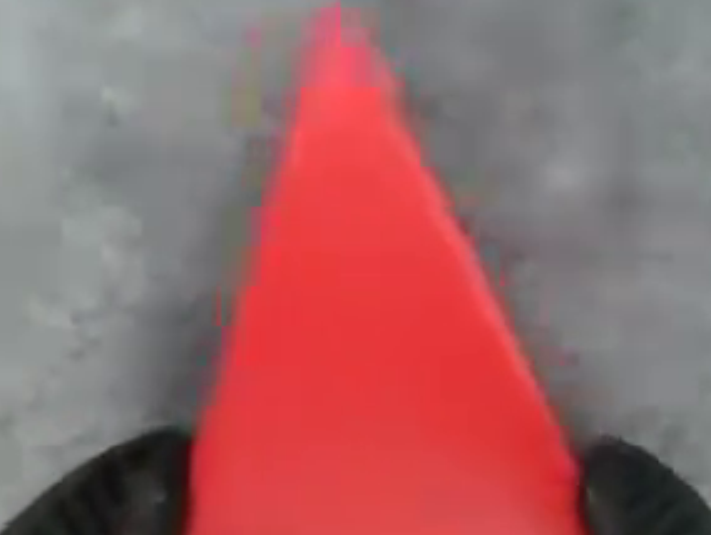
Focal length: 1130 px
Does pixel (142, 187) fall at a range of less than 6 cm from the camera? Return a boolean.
False
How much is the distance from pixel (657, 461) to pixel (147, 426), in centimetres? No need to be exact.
5 cm.
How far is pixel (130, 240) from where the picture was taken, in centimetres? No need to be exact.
11 cm.
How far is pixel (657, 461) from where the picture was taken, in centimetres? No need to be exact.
11 cm.
